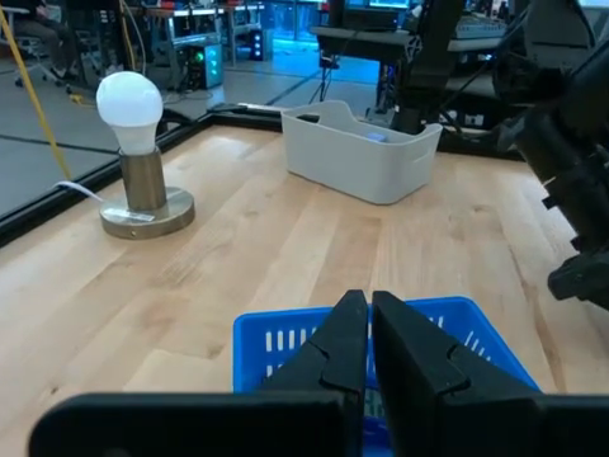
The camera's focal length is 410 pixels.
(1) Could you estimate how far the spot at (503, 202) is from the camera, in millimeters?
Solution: about 545 mm
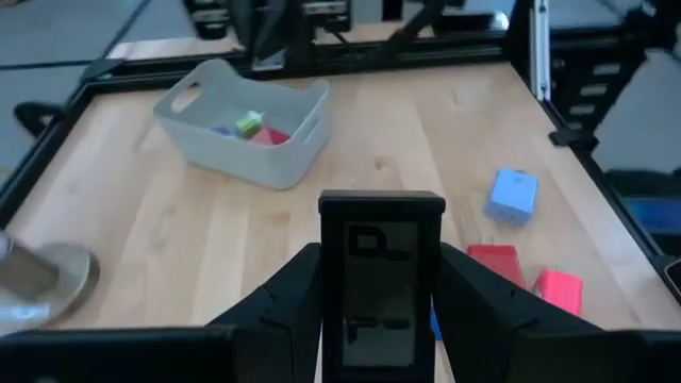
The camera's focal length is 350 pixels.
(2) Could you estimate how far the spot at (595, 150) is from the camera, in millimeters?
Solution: about 459 mm
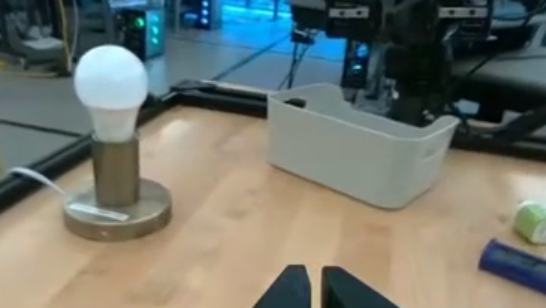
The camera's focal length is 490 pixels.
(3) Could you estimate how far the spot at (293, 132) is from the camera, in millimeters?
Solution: about 563 mm
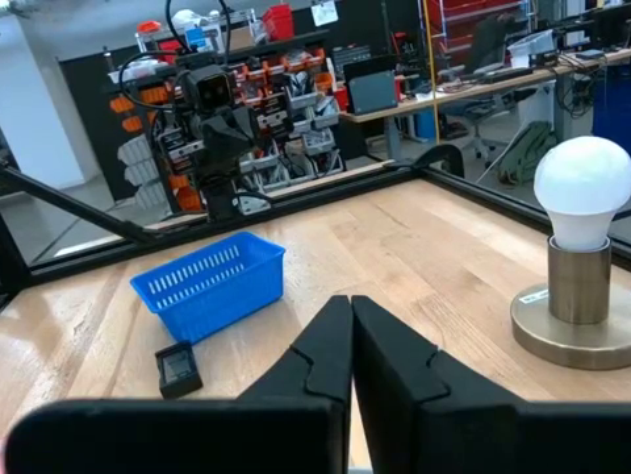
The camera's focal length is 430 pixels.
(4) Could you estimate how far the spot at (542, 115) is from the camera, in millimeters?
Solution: about 2818 mm
